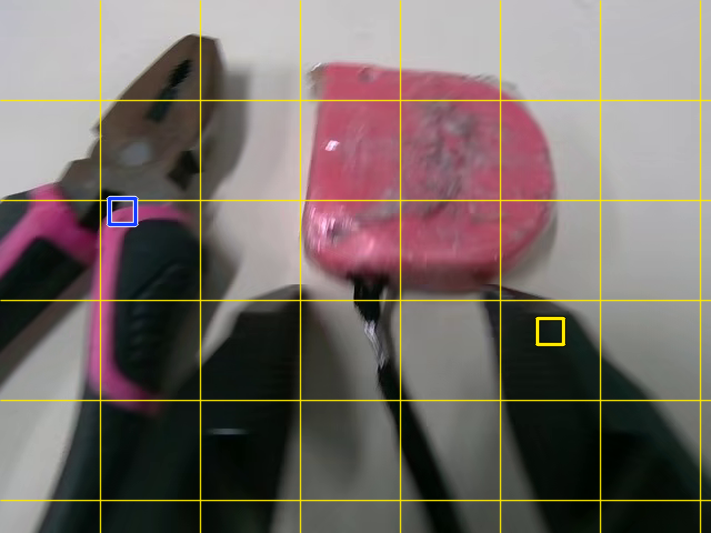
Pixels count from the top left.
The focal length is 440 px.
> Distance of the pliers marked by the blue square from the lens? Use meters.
0.091
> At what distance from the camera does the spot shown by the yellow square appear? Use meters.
0.079
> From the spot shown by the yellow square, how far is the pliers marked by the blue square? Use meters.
0.089
